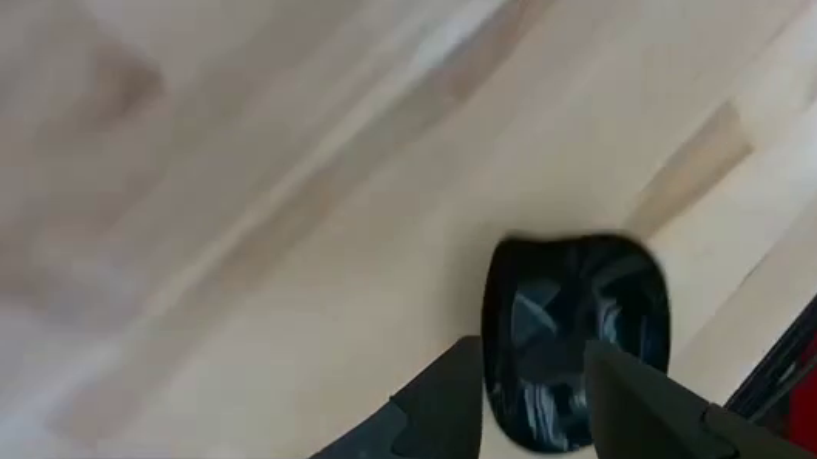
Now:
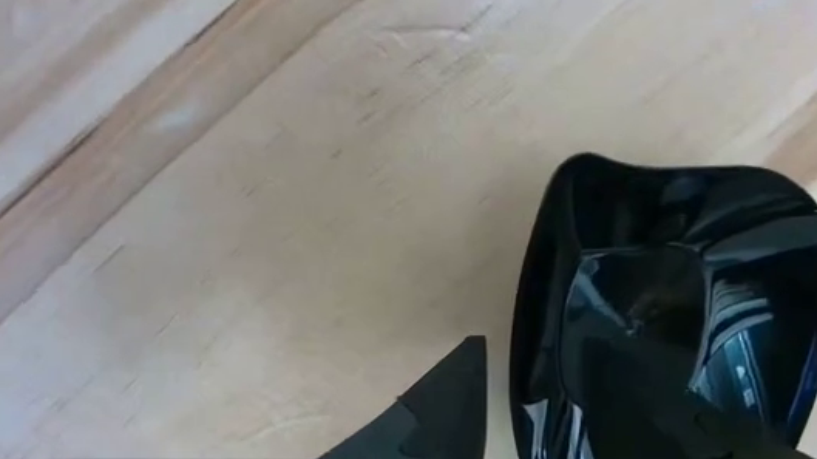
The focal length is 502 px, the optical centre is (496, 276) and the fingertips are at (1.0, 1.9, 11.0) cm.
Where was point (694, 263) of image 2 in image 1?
[587, 286]
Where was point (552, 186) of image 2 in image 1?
[497, 253]
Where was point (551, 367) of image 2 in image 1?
[508, 360]
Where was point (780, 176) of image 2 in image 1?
[622, 236]
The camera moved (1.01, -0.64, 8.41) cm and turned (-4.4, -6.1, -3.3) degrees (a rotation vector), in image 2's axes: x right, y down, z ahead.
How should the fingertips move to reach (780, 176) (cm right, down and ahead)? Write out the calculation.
In image 1: (622, 236)
Lens distortion: small
With the camera's turn undone = (622, 236) rotated by (4.4, 6.1, 3.3) degrees = (685, 204)
Disparity in x = 685 - 780 = -95 px
Pixels from centre = 685 - 496 = 189 px
Depth = (focal length * move right - pixels from centre * move ahead) / disparity = (502 * 1.01 - 189 * 8.41) / (-95) = (507.02 - 1589.49) / (-95) = -1082.47 / (-95) = 11.4 cm
Right of the camera = (x - centre x) * depth / focal length = (780 - 496) * 11.4 / 502 = 6.4 cm
Down from the camera = (y - centre y) * depth / focal length = (176 - 276) * 11.4 / 502 = -2.3 cm
Offset = (right, down, depth) - fingertips = (6.4, -2.3, 11.4) - (1.0, 1.9, 11.0) = (5.4, -4.2, 0.4) cm
Would the fingertips close on that exact spot? no
